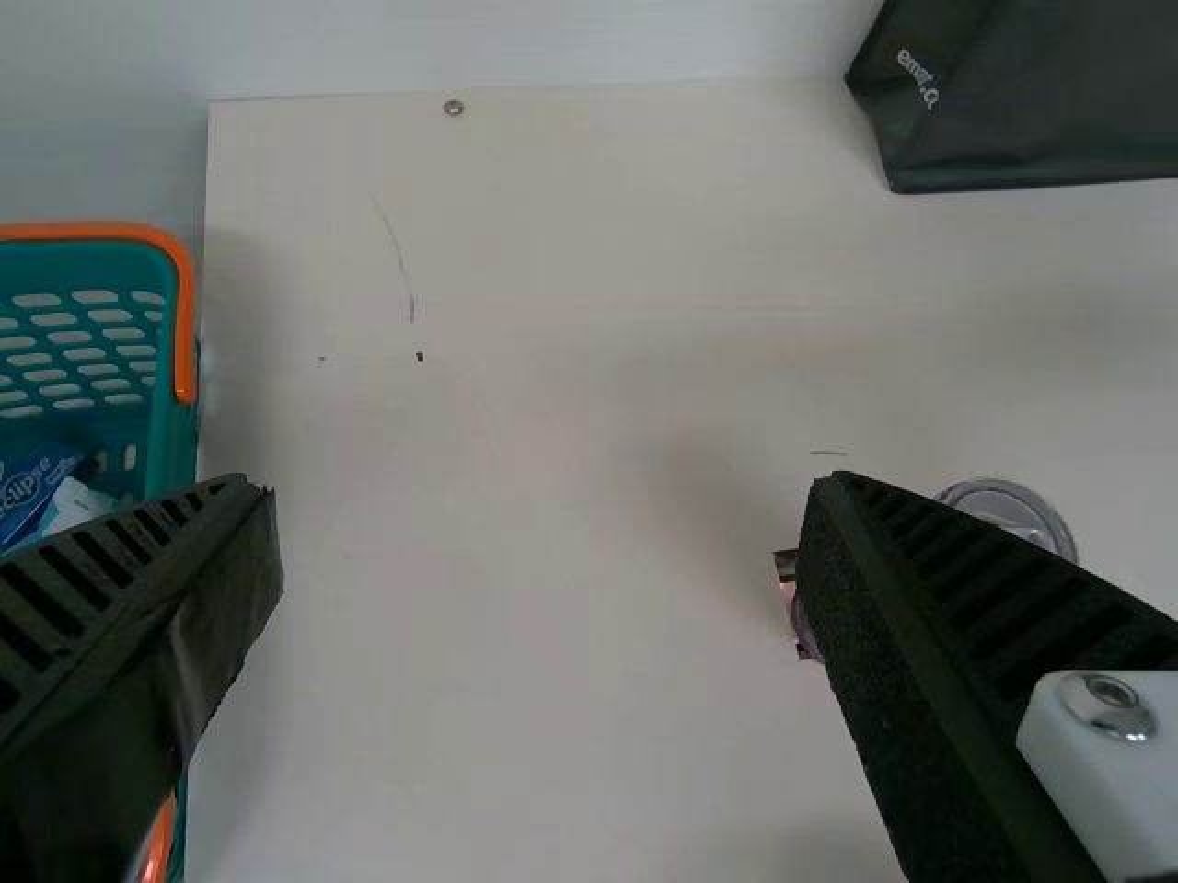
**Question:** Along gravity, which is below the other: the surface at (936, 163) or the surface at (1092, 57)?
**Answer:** The surface at (936, 163) is lower.

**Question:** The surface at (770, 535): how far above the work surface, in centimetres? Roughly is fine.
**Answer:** Its height is 0 cm.

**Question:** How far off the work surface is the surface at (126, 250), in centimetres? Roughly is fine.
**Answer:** Its height is 4 cm.

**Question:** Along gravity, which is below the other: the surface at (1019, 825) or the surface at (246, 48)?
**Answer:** The surface at (246, 48) is lower.

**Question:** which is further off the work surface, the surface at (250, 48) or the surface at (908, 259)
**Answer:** The surface at (250, 48) is higher.

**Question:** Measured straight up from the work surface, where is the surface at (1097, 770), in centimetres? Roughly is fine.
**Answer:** Its height is 33 cm.

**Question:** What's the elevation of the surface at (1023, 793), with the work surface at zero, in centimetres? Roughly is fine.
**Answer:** Its height is 33 cm.

